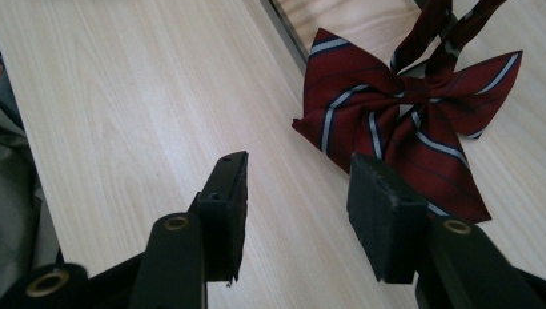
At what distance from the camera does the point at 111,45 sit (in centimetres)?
24.7

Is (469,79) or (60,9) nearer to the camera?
(469,79)

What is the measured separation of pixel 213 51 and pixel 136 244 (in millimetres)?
163

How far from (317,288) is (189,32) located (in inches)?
8.76

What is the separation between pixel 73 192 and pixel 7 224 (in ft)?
0.431

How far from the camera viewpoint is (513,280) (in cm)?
5.2

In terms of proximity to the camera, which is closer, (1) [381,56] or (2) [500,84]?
(2) [500,84]

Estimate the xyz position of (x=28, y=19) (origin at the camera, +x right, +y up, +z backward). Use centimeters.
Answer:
(-22.4, 12.4, -26.1)

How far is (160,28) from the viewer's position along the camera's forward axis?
0.244 m

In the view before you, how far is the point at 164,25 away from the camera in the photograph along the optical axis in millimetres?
244

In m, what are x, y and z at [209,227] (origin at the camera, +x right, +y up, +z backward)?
(-0.016, -0.018, -0.072)

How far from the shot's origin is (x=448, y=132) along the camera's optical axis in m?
0.188

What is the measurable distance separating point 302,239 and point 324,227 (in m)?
0.017

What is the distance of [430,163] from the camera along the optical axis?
19.3 centimetres

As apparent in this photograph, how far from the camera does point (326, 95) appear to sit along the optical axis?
18.2 centimetres

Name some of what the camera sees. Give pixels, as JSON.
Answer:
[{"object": "red tie", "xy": [400, 107]}]

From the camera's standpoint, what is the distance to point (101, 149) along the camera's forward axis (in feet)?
0.764

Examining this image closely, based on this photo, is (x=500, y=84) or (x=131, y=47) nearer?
(x=500, y=84)
